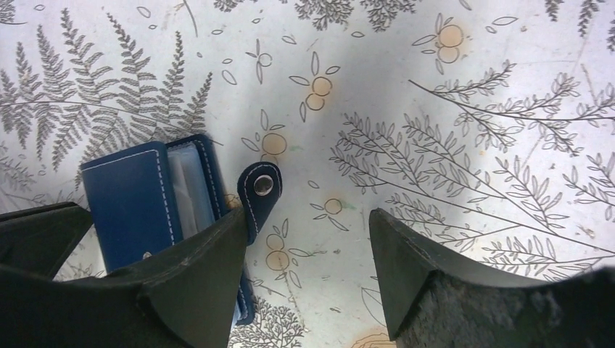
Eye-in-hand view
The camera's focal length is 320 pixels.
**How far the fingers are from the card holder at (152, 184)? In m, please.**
Something like 0.072 m.

